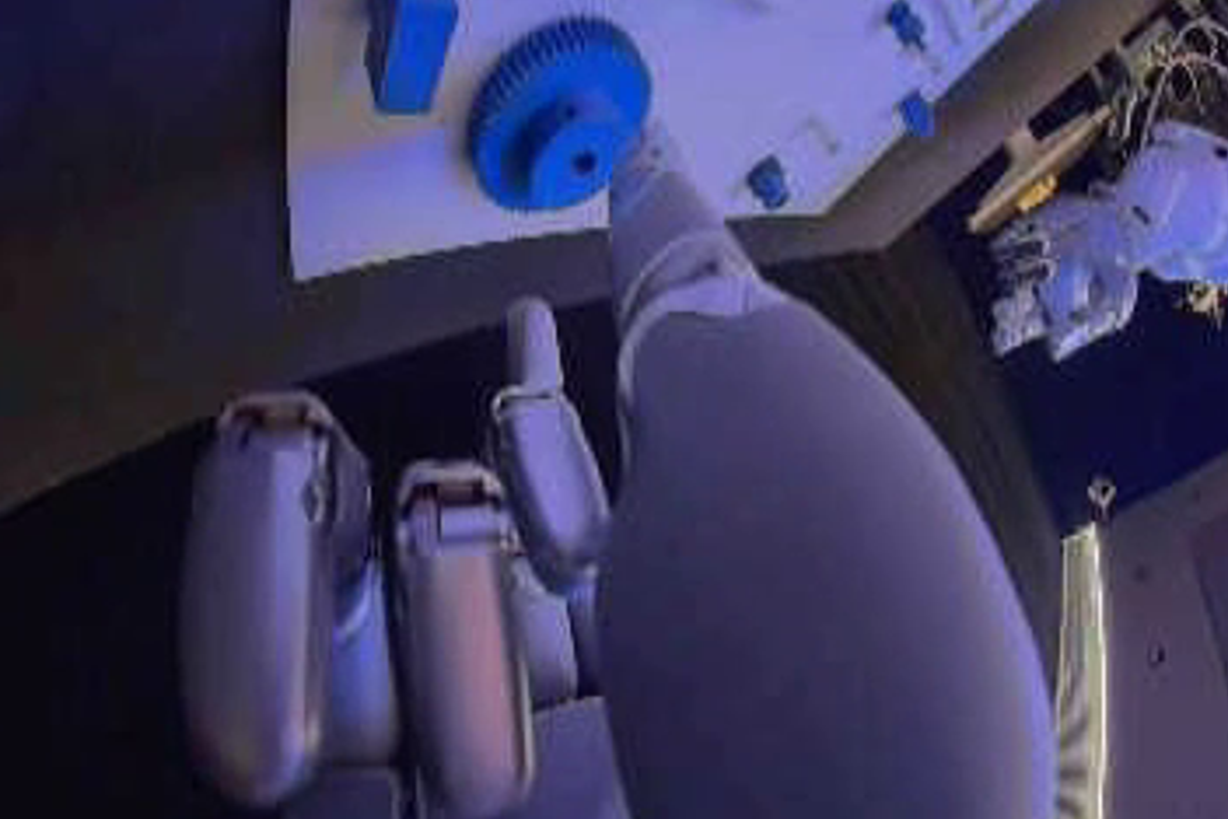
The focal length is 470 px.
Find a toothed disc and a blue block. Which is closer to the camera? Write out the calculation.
Toothed disc: at (558, 110), depth ≈ 11.8 cm
Blue block: at (414, 19), depth ≈ 6.4 cm
Comparison: 6.4 < 11.8
Closer to the camera: blue block
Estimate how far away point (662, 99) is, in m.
0.161
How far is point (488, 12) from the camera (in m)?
0.095
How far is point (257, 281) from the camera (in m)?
0.120
